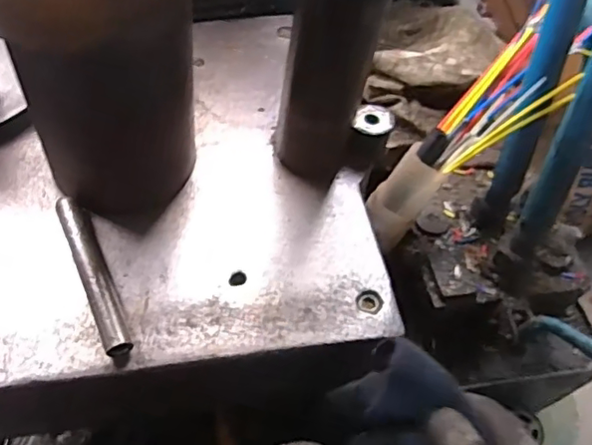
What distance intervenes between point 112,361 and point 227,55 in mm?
339

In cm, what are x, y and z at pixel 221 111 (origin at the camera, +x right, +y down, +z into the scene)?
(-7.4, -10.6, 55.0)

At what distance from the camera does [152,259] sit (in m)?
0.453

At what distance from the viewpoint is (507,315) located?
1.921 feet

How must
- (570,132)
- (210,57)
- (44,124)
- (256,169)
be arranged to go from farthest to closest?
(210,57), (256,169), (570,132), (44,124)

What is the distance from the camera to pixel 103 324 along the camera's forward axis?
0.401 m

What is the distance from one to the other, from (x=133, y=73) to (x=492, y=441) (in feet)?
1.029

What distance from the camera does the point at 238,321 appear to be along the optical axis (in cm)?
43.6

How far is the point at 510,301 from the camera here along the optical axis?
0.584m

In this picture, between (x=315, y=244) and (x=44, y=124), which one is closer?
(x=44, y=124)

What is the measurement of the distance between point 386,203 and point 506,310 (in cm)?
15.4

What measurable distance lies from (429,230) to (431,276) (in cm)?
4.9

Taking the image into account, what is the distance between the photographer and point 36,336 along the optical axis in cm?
40.5

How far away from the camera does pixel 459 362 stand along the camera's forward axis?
25.23 inches

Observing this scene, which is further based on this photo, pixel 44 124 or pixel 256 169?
pixel 256 169

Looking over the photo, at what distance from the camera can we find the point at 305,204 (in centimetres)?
50.9

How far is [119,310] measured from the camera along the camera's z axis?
41.4 centimetres

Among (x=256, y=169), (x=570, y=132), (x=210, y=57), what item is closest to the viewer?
(x=570, y=132)

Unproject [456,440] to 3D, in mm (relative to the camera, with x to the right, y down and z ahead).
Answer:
(86, 121, 333)

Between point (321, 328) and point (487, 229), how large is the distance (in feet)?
0.801

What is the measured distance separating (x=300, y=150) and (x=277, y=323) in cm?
15.3

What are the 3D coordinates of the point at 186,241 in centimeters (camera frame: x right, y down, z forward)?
(-9.2, 1.6, 46.9)

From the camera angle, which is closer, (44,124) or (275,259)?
(44,124)
